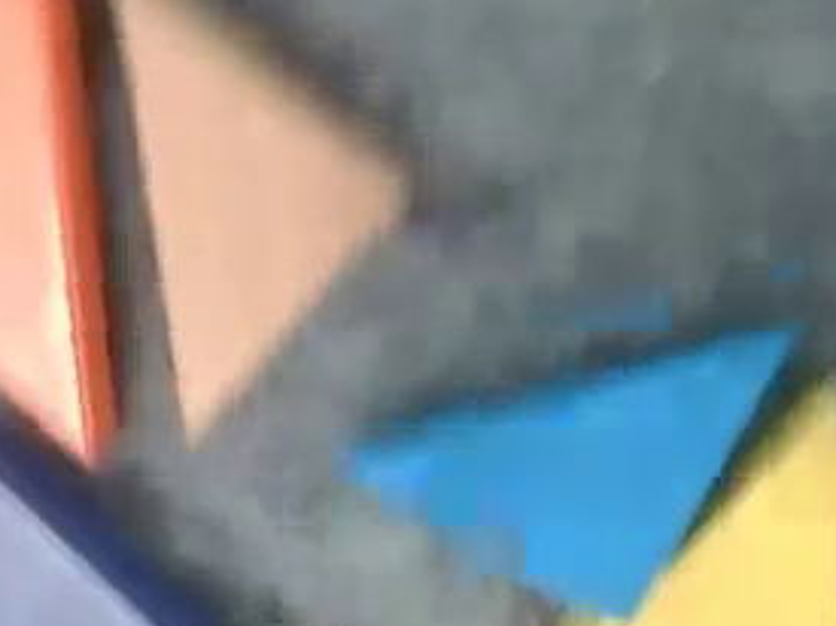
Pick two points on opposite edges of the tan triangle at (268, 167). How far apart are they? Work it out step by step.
Real size ≈ 2.3 cm
Edges: (145, 188), (385, 149)
Size in pixels = sqrt((385 - 145)^2 + (188 - 149)^2) = 243 px
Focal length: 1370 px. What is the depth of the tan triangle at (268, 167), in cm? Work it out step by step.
Depth = focal length * real size / size in pixels = 1370 * 2.3 / 243 = 13.0 cm
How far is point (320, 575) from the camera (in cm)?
15.4
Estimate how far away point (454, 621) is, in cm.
15.5
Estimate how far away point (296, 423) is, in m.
0.147
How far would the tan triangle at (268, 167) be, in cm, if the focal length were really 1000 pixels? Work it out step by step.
Depth = focal length * real size / size in pixels = 1000 * 2.3 / 243 = 9.5 cm
